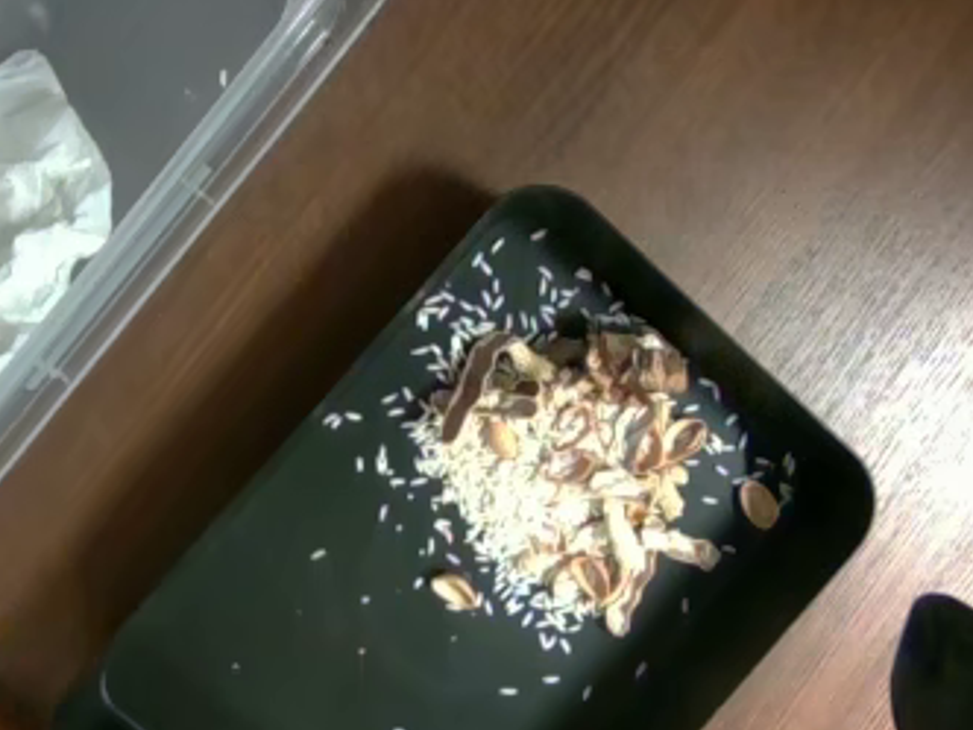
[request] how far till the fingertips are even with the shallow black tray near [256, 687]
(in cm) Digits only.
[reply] 19.9
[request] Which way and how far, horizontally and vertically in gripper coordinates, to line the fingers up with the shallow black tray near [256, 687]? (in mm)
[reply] left 70 and down 222
